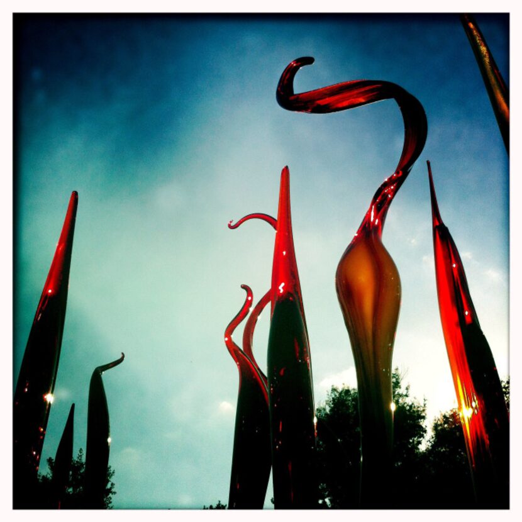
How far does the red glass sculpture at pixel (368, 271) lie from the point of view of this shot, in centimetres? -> 262.1
